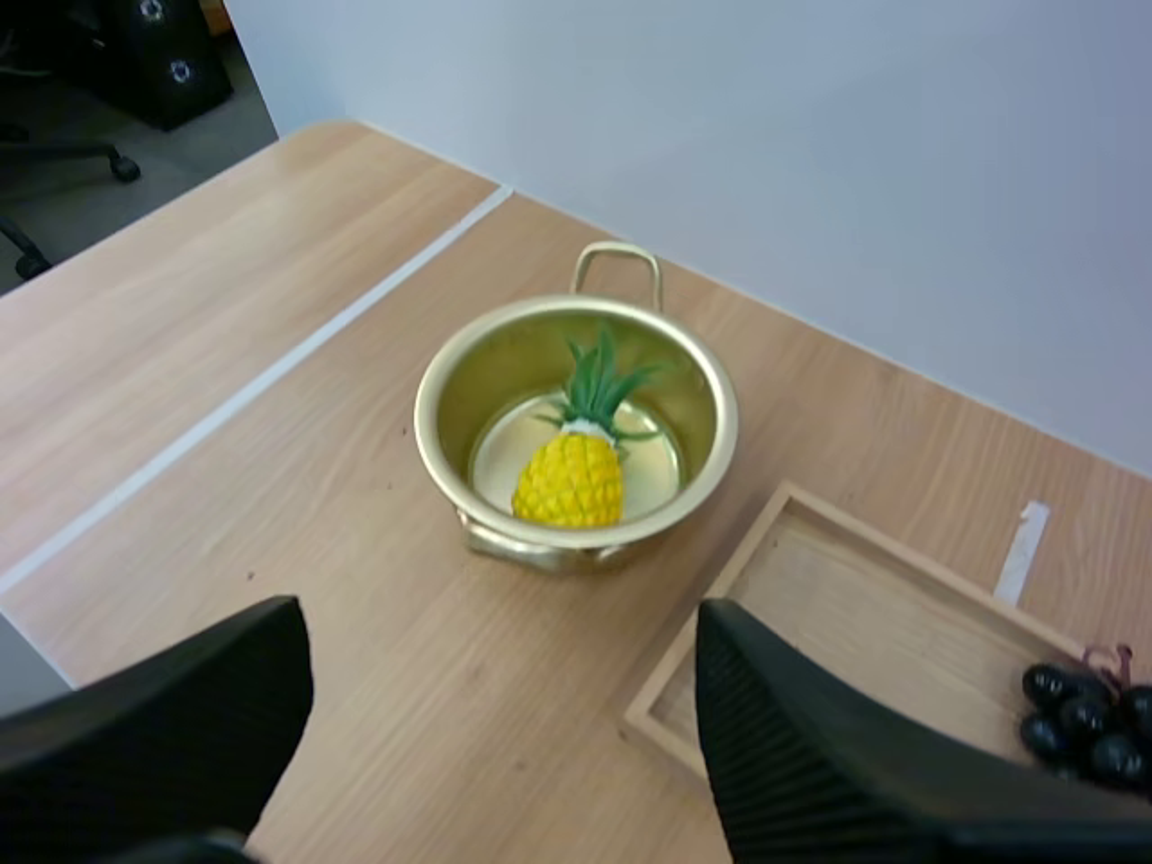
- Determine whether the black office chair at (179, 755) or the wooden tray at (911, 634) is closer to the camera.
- the black office chair
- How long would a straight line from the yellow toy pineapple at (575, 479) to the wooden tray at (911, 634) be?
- 187 mm
